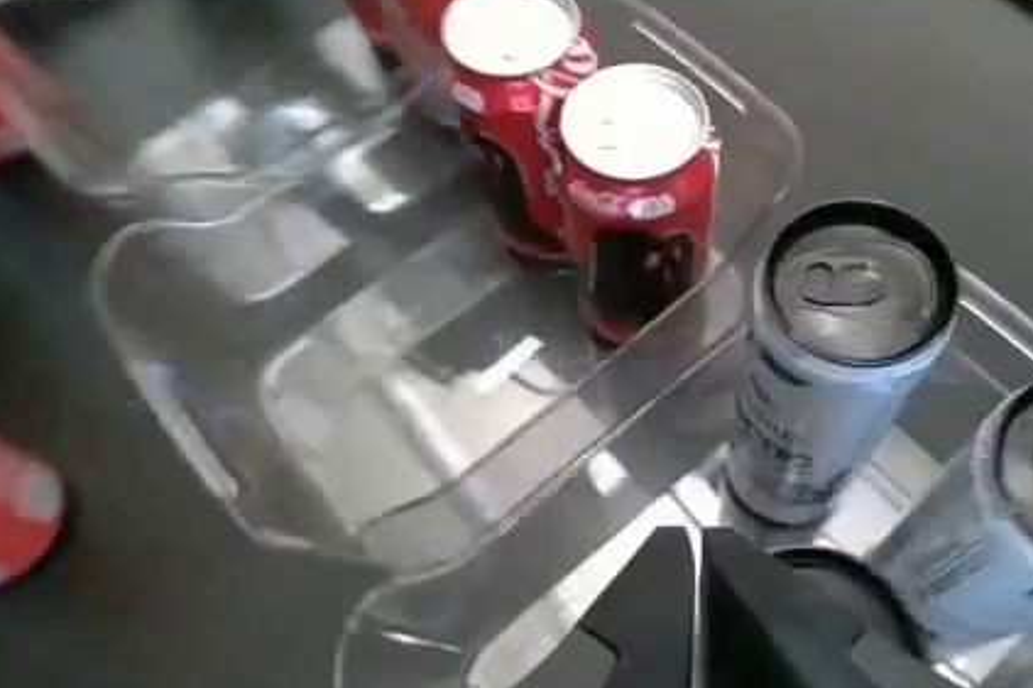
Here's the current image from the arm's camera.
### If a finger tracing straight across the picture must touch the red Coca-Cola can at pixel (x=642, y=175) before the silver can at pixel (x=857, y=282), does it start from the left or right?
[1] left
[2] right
[1]

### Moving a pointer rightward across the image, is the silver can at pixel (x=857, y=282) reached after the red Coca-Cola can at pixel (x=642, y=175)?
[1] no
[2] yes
[2]

